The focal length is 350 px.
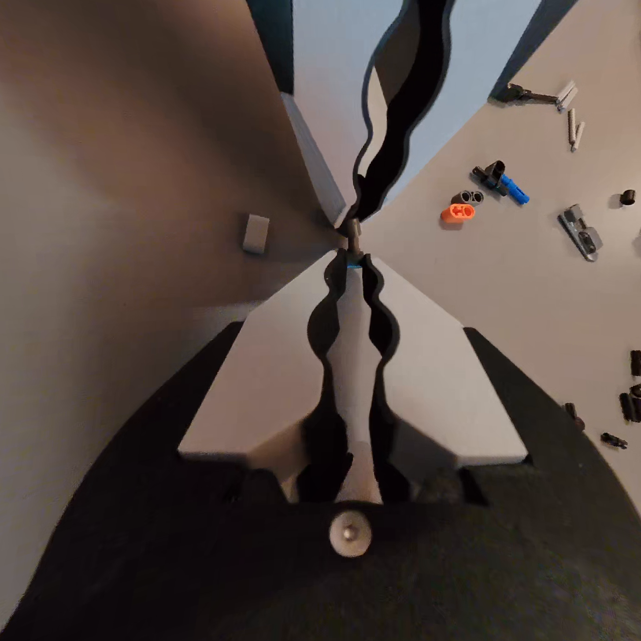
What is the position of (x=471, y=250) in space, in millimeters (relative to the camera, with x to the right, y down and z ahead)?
(81, -39, 179)

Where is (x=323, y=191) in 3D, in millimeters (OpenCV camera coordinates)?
(1, -46, 122)

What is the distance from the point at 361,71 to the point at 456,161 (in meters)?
0.121

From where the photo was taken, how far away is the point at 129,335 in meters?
0.133

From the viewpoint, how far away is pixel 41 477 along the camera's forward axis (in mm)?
124

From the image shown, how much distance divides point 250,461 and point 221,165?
0.122m

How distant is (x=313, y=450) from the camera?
0.249 feet

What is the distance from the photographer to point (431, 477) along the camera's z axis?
0.232 feet

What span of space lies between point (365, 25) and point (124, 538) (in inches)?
4.20

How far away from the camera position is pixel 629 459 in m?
0.201

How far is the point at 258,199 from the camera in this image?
0.149 meters

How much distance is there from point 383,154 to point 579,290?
0.535ft

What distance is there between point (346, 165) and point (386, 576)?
0.100 meters

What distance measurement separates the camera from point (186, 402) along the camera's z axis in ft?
0.254

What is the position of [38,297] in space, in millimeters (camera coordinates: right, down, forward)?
(-91, -9, 126)

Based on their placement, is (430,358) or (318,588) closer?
(318,588)

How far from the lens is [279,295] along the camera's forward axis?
0.106 m

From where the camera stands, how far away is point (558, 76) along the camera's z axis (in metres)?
0.210

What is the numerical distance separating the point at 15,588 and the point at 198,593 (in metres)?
0.111

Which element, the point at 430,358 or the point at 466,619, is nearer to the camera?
the point at 466,619
